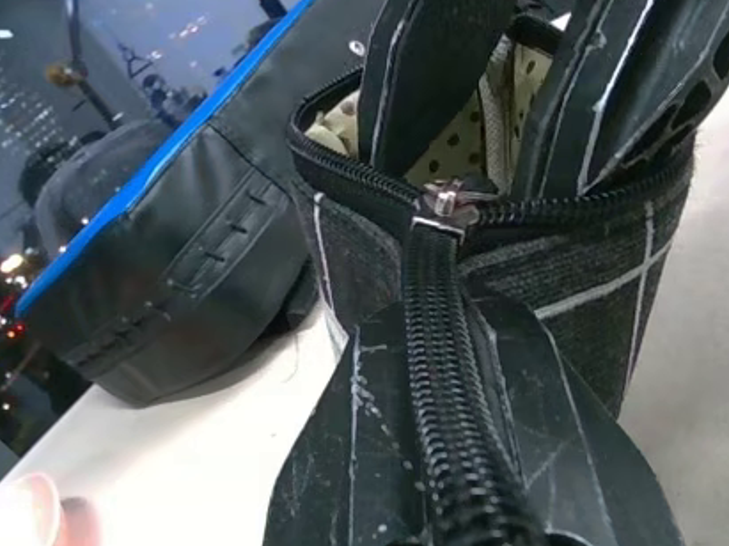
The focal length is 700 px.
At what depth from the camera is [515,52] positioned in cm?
15.4

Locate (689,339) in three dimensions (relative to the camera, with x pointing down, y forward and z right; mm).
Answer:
(20, 206, 96)

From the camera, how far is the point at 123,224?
0.364 m

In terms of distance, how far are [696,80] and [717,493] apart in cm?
10.7

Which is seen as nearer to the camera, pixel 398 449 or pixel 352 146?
pixel 398 449

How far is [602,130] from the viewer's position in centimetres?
9.7

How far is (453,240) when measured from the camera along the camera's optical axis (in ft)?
0.300

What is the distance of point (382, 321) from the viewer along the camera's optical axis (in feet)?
0.263

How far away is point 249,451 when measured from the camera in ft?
1.090

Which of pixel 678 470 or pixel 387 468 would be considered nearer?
pixel 387 468

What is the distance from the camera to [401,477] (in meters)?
0.062

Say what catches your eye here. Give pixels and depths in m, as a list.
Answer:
- grid pouch [586, 254]: 0.103 m

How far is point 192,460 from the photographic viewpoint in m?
0.361

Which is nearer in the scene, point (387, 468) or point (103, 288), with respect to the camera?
point (387, 468)

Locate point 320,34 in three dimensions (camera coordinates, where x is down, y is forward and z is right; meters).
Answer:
(-0.165, 0.491, -0.030)

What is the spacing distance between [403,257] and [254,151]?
338mm
